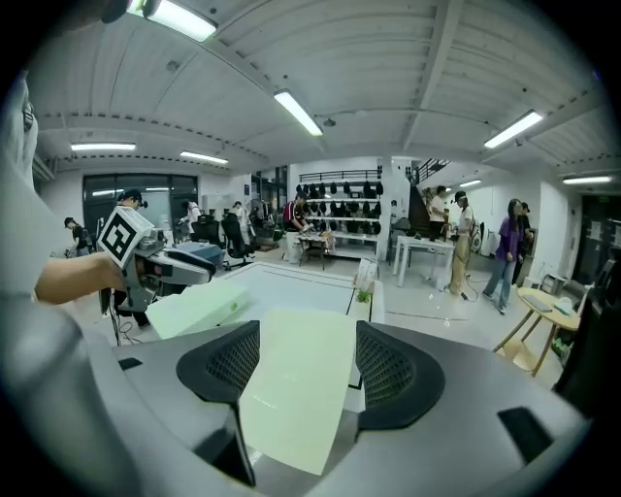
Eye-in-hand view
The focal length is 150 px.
So how far is point (x=183, y=186) from point (x=426, y=304) in feet?
Answer: Close to 21.5 ft.
Along the optical axis, what's the offset from point (x=426, y=322) to point (x=190, y=182) in feet?
Answer: 8.2 ft.
Between point (x=185, y=321) and point (x=183, y=186), which is at greater depth?
Answer: Point (x=183, y=186) is the more distant one.
What's the depth to point (x=383, y=148) in feet?
Answer: I'd say 9.5 ft.
